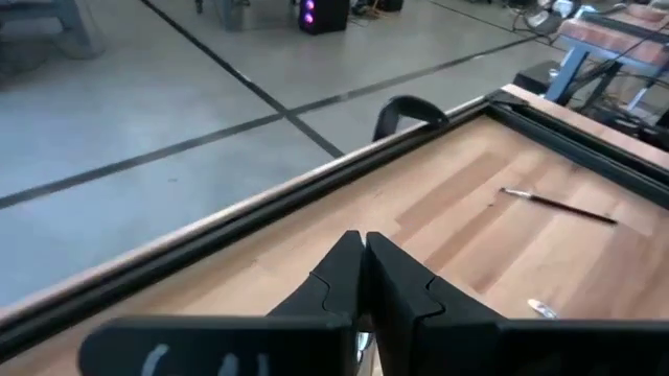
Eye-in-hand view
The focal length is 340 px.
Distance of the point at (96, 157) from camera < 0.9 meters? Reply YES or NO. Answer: NO
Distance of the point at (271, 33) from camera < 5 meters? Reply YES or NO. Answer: YES
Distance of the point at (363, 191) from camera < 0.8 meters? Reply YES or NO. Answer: YES
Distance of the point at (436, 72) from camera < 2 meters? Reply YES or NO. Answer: NO
